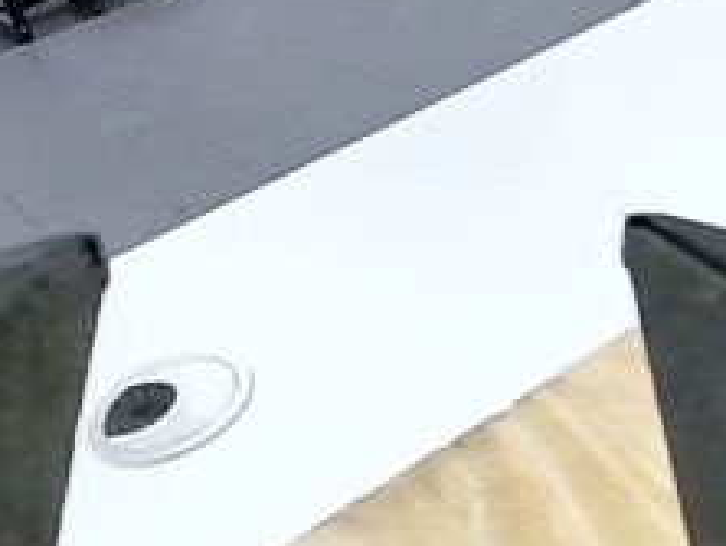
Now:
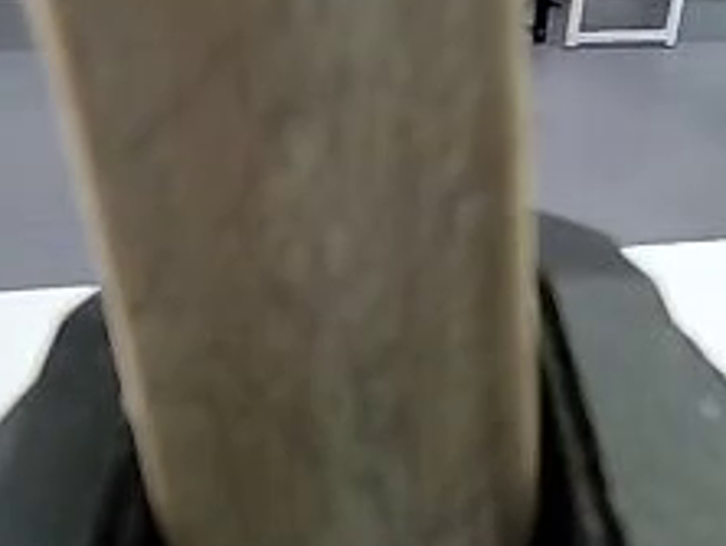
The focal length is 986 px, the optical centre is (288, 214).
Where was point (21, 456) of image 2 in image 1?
on the gripper
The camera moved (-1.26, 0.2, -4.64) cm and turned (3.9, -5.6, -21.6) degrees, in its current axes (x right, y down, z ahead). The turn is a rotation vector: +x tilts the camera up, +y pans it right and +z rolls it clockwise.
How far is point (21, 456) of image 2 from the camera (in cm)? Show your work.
In image 1: it moves with the camera, so can't triangulate
Depth ~ 6.2 cm
